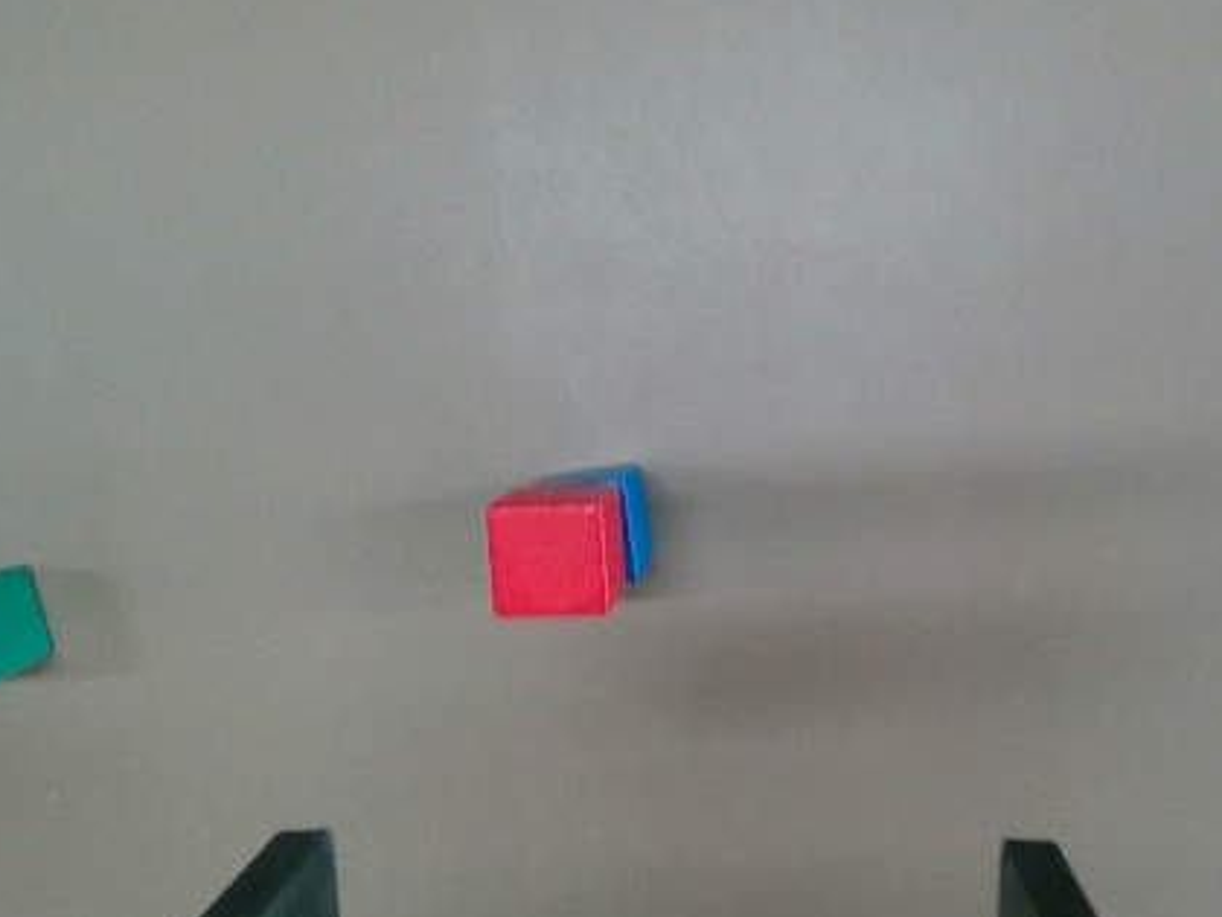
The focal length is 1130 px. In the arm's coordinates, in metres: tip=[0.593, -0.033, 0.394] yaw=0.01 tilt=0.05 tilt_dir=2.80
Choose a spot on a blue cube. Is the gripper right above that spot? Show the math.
Blue cube: at (635, 522)
Spot straight below the gripper: (759, 493)
Error right in the image ≈ -0.056 m
Error up in the image ≈ -0.008 m
Image right, in the arm's axes = (cos(yaw), sin(yaw)) = (cos(0.01), sin(0.01)) = (1.000, 0.010)
Image up, in the arm's axes = (-sin(yaw), cos(yaw)) = (-0.010, 1.000)
Move = error right × image right + error up × image up = -0.056 × (1.000, 0.010) + (-0.008) × (-0.010, 1.000) = (-0.056, -0.009) m
Target = tip + move = (0.593, -0.033) + (-0.056, -0.009) = (0.537, -0.042) m
Distance to move = √((-0.056)² + (-0.009)²) = 0.057 m
Lined up (within 0.02 m)? 0.057 ≥ 0.02, so no
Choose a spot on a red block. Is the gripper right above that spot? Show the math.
Red block: at (554, 551)
Spot straight below the gripper: (759, 493)
Error right in the image ≈ -0.082 m
Error up in the image ≈ -0.010 m
Image right, in the arm's axes = (cos(yaw), sin(yaw)) = (cos(0.01), sin(0.01)) = (1.000, 0.010)
Image up, in the arm's axes = (-sin(yaw), cos(yaw)) = (-0.010, 1.000)
Move = error right × image right + error up × image up = -0.082 × (1.000, 0.010) + (-0.010) × (-0.010, 1.000) = (-0.082, -0.011) m
Target = tip + move = (0.593, -0.033) + (-0.082, -0.011) = (0.511, -0.044) m
Distance to move = √((-0.082)² + (-0.011)²) = 0.083 m
Lined up (within 0.02 m)? 0.083 ≥ 0.02, so no
